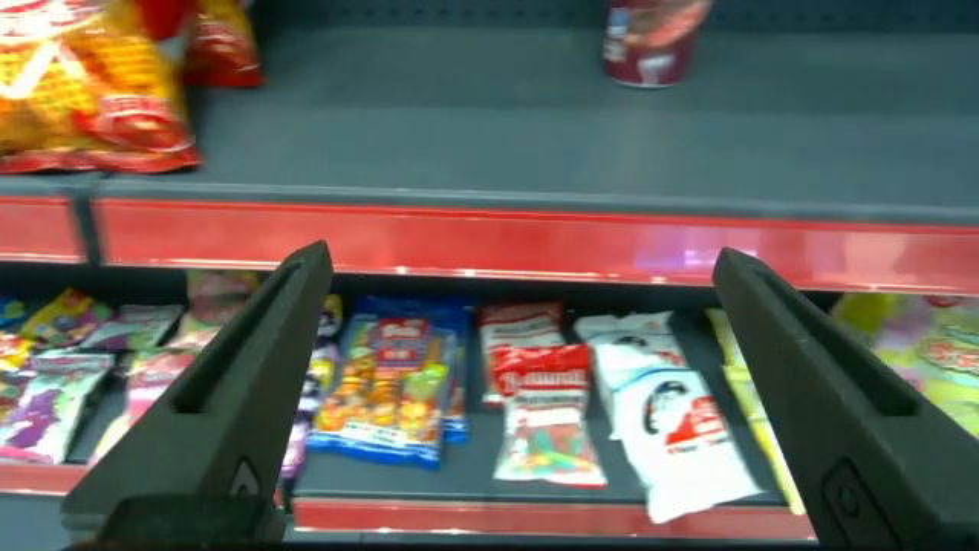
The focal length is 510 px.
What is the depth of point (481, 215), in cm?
27.3
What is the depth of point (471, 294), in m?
0.720
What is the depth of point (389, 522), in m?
0.560
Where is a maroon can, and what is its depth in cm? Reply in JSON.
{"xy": [650, 29], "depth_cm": 35.4}
